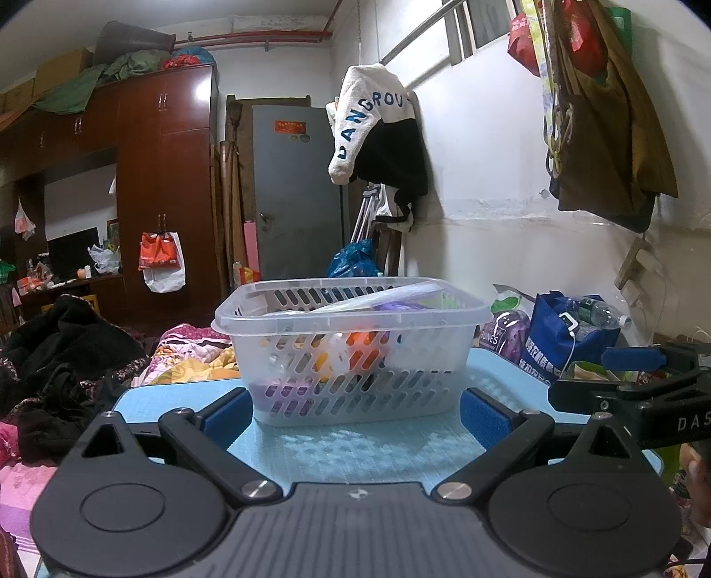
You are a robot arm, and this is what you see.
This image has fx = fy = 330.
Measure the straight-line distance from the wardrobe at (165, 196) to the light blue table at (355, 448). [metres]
2.37m
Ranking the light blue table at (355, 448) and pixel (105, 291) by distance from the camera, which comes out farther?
pixel (105, 291)
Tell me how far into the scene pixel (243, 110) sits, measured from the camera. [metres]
2.36m
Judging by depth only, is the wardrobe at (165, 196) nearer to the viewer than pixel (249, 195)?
yep
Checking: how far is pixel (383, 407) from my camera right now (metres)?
0.34m
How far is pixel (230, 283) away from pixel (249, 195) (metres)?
0.75m
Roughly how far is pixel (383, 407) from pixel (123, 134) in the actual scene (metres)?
2.64m
